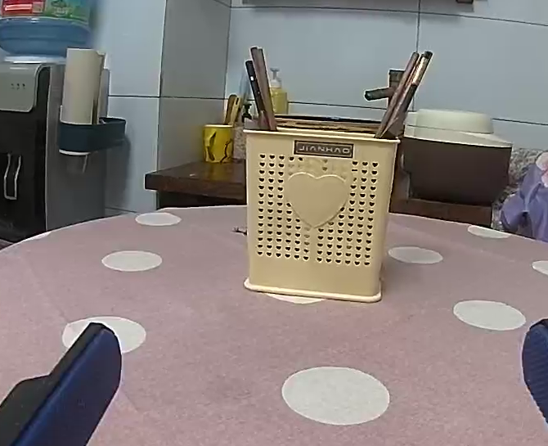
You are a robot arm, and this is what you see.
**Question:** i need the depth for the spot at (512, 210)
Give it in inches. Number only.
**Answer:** 37.0

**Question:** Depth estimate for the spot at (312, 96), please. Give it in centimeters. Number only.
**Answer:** 148.7

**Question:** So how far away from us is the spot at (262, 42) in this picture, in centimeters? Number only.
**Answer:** 149.6

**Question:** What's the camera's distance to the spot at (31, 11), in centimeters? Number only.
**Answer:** 99.9

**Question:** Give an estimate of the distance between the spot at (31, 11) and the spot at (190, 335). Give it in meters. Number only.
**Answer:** 0.976

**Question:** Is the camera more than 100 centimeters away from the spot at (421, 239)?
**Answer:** No.

